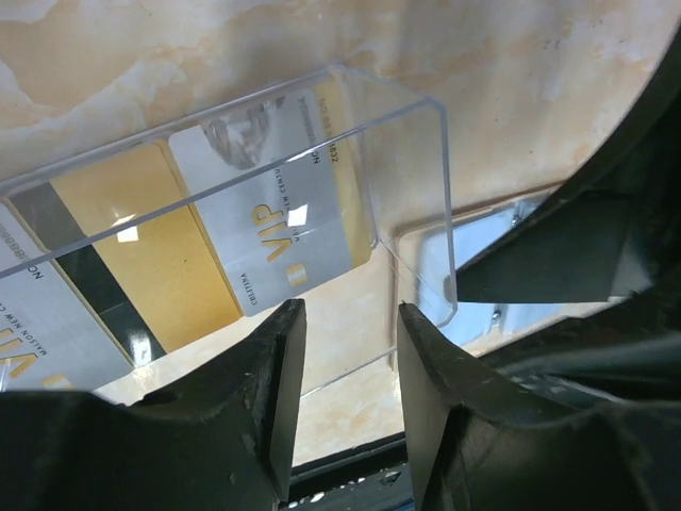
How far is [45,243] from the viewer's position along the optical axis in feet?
0.517

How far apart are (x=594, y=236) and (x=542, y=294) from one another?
3.2cm

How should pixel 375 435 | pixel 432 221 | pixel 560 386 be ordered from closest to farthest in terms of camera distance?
pixel 560 386 < pixel 432 221 < pixel 375 435

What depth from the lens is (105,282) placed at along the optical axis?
6.76 inches

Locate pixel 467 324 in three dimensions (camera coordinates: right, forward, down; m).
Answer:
(0.084, 0.301, 0.045)

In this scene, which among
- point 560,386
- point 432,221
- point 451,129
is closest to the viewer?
point 560,386

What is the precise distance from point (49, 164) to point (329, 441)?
0.232 meters

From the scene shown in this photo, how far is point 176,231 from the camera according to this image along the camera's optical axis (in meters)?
0.173

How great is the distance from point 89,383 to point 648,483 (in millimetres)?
208

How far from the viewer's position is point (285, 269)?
202mm

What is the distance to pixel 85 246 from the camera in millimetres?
163

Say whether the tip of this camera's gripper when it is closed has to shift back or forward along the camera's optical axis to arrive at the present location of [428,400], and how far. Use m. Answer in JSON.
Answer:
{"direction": "back", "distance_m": 0.064}

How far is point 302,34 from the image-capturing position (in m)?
0.167

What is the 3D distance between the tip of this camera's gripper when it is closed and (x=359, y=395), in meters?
0.159

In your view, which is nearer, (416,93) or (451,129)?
(416,93)

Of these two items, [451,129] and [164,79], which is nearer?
[164,79]

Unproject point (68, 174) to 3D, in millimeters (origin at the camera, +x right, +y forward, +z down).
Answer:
(-91, 155, -27)

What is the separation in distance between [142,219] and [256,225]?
4.2 centimetres

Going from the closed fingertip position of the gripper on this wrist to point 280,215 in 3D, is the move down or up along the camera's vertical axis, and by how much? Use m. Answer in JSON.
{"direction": "up", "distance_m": 0.036}

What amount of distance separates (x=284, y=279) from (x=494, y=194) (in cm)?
12.7

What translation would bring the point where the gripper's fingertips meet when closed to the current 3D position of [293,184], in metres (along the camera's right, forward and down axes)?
(-0.021, 0.034, -0.047)

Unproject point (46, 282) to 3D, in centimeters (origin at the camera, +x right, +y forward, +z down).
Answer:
(-10.5, 16.4, 1.0)

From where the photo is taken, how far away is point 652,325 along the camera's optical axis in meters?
0.106

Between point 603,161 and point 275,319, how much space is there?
11.5 centimetres

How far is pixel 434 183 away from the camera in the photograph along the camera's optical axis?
0.753 ft

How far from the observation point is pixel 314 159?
0.182m

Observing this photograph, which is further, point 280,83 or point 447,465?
point 280,83
